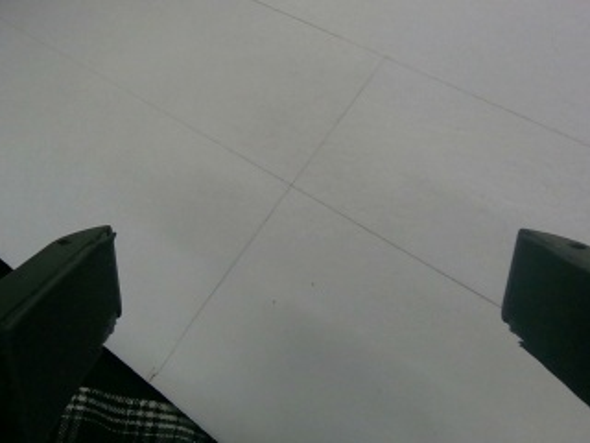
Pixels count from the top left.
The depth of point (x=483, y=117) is 0.207 m.
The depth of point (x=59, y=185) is 0.203 m.
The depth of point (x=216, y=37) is 0.234 m.
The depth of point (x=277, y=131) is 0.209 m.
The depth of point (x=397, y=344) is 0.171 m.
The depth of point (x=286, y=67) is 0.224 m.
